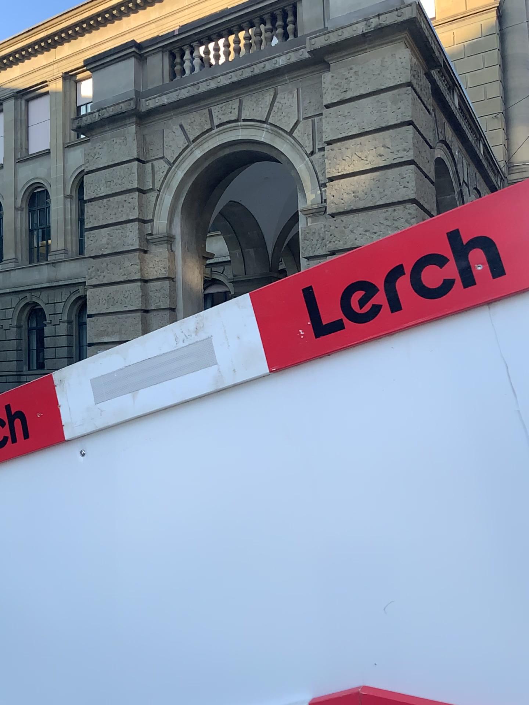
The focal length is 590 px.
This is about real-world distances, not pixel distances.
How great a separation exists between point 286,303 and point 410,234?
230mm

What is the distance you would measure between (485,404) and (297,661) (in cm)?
52

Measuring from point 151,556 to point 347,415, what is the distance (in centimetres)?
49

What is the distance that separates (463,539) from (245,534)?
1.21 ft

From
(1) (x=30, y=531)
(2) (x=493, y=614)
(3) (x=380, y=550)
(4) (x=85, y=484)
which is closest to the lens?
(2) (x=493, y=614)

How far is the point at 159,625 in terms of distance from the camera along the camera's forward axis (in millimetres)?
1111

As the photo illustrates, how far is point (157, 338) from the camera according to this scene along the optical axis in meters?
1.12

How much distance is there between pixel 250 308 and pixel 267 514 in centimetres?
36

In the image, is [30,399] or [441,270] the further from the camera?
[30,399]

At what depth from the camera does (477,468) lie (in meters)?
0.85

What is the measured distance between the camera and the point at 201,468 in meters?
1.08

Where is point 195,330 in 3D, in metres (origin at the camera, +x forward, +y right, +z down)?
(1.07, -0.12, -0.03)

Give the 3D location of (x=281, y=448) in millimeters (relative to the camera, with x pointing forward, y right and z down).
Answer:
(1003, 30, 178)

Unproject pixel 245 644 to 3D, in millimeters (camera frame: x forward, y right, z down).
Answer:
(1021, -32, 522)

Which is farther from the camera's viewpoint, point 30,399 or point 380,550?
point 30,399

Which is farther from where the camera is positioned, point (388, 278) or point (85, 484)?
point (85, 484)

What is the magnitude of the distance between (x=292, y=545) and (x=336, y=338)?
355 mm

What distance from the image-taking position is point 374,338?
923mm

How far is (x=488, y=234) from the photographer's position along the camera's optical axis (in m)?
0.84

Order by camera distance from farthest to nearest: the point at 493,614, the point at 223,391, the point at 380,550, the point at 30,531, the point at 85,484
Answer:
the point at 30,531
the point at 85,484
the point at 223,391
the point at 380,550
the point at 493,614

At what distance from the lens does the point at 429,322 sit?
0.89 meters

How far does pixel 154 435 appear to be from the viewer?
3.74 feet

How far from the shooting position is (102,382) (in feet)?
3.81
